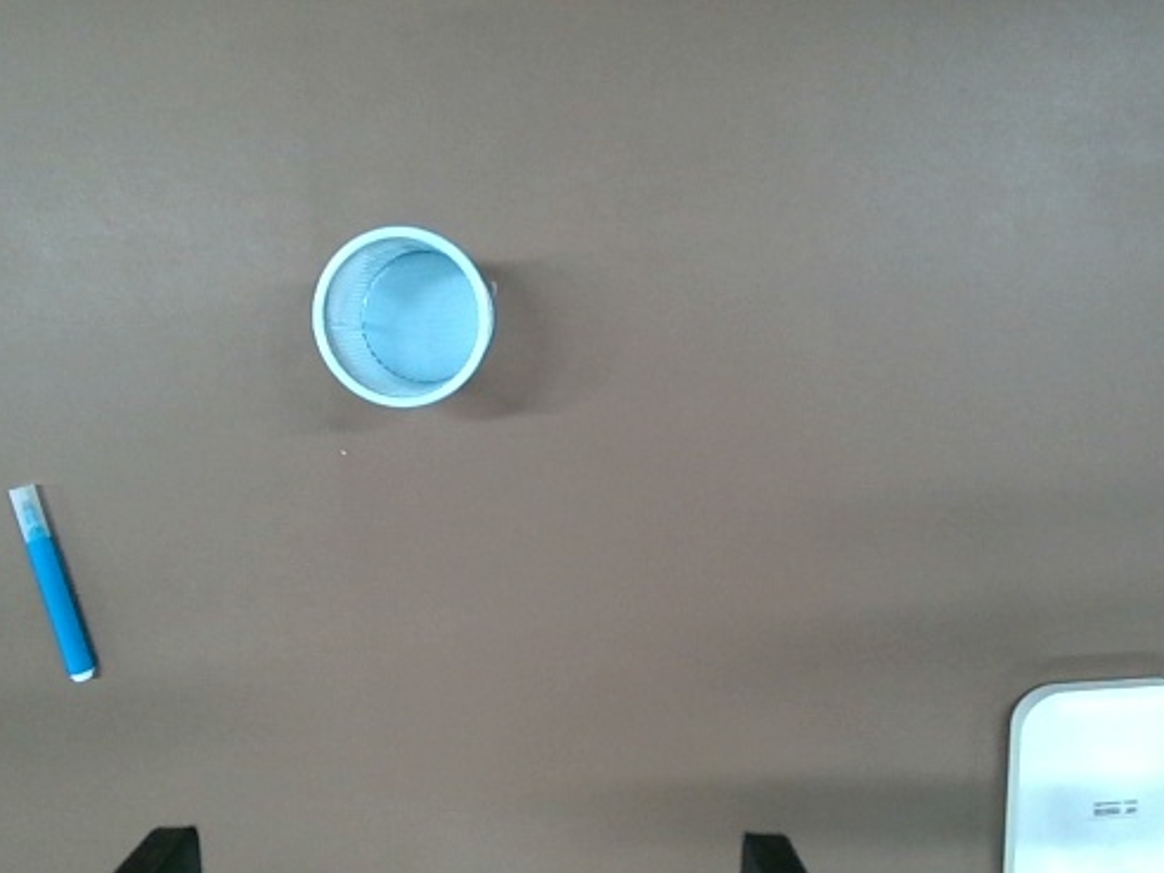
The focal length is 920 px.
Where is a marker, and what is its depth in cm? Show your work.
Position in the image: (46, 559)
Opposite edges: (21, 486), (85, 679)
Apparent size = sqrt((85 - 21)**2 + (679 - 486)**2) = 203 px
Real size ~ 13.2 cm
Depth = focal length * real size / apparent size = 920 * 13.2 / 203 = 59.8 cm
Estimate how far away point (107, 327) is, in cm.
56.3
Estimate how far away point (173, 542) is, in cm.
59.0
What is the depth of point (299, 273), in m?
0.554
